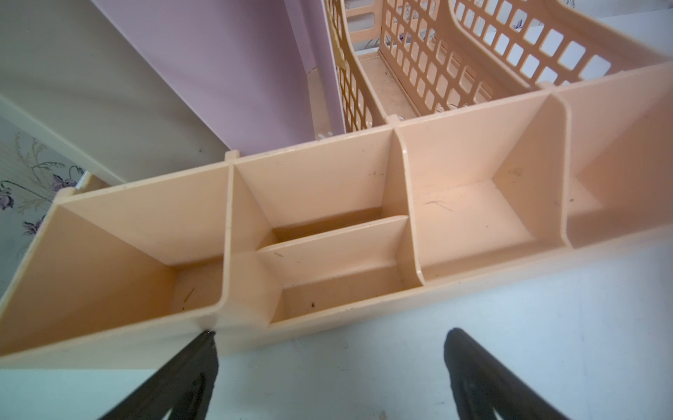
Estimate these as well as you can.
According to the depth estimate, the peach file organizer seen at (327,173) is 120 mm from the camera.
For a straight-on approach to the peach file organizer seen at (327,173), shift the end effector 3 mm to the left and 48 mm up.
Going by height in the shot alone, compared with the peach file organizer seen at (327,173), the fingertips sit lower.
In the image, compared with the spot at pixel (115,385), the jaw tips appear higher.
